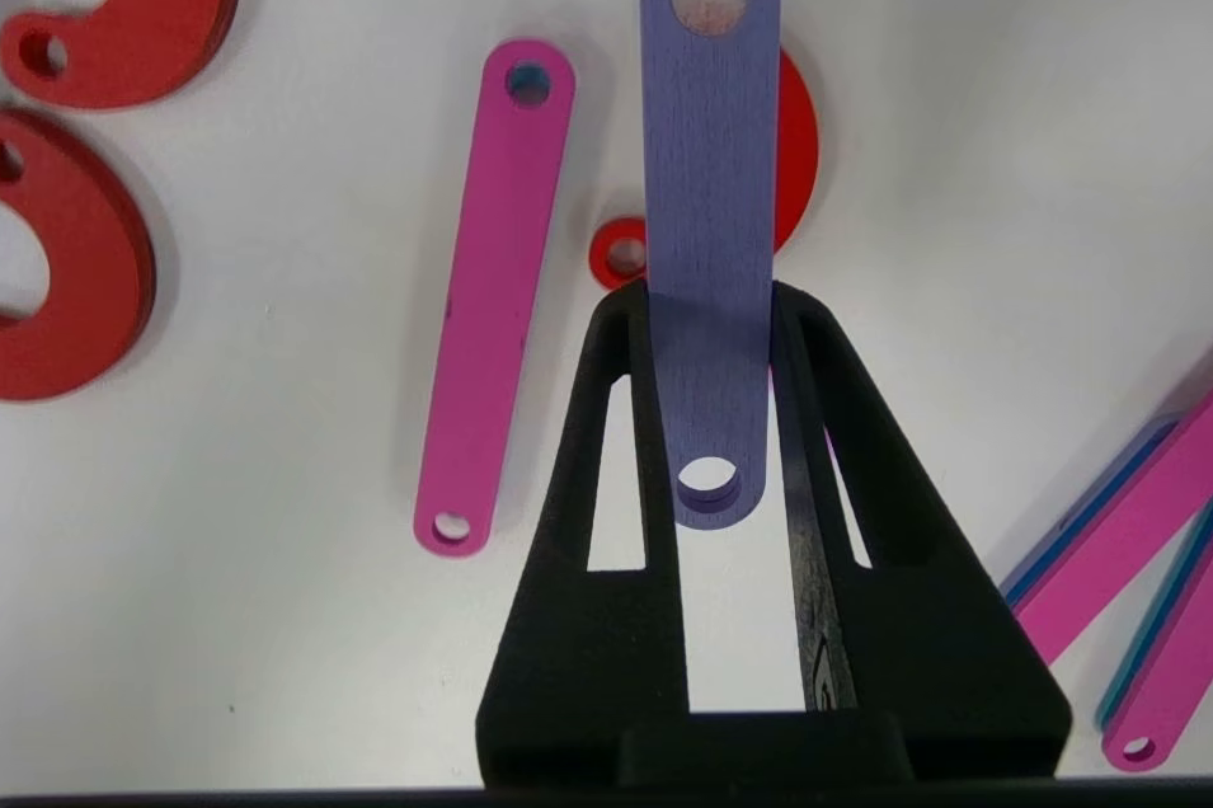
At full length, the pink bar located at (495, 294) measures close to 13.0 cm.
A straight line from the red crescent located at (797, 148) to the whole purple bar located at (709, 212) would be 7.5 cm long.
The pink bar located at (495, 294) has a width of 2.0 cm.
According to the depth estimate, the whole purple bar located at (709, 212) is 12.1 cm from the camera.
